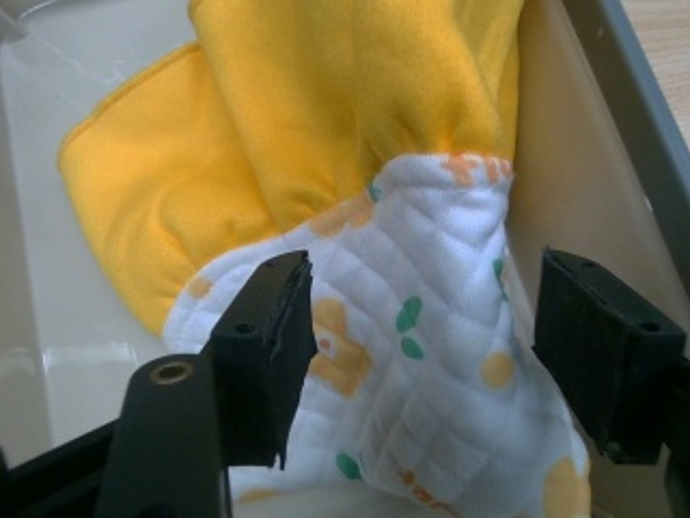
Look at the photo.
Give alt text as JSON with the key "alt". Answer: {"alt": "Black gripper jaws over a yellow and white printed cloth item in a plastic bin"}
How far away does pixel column 255, row 454 sit from the point where this was shot? Answer: 3 inches
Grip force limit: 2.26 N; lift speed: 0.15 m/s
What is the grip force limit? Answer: 2.26 N
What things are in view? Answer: A yellow and white fabric item in a plastic bin, two black gripper jaws, and a bit of wood-look surface.
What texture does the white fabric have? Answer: Quilted, with stitched diamonds
The yellow cloth at column 290, row 119 is how far from the camera? Answer: 5 inches
